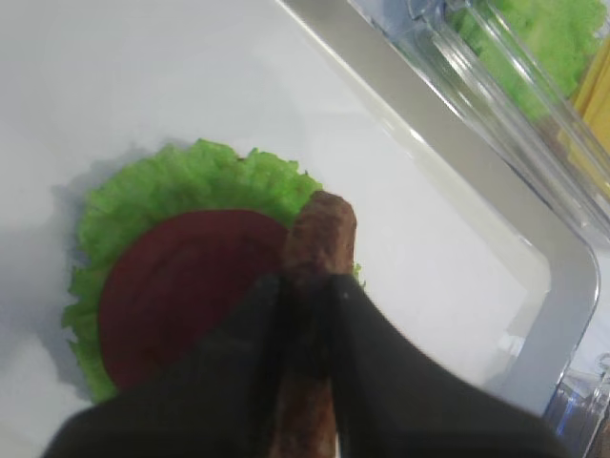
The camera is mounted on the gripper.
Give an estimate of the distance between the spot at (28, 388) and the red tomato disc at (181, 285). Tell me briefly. Around 0.070 metres, point to point.
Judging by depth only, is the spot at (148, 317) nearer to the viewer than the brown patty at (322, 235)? No.
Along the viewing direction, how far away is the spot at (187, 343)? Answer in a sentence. Its depth is about 0.172 metres.
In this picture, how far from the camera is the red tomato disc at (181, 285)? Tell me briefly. 0.172 metres from the camera.
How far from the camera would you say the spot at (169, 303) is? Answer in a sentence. That's 0.170 metres.
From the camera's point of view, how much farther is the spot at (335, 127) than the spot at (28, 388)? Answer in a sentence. The gap is 0.054 metres.
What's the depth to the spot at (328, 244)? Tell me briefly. About 0.123 metres.
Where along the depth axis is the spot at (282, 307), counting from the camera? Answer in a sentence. The camera is 0.110 metres from the spot at (282, 307).
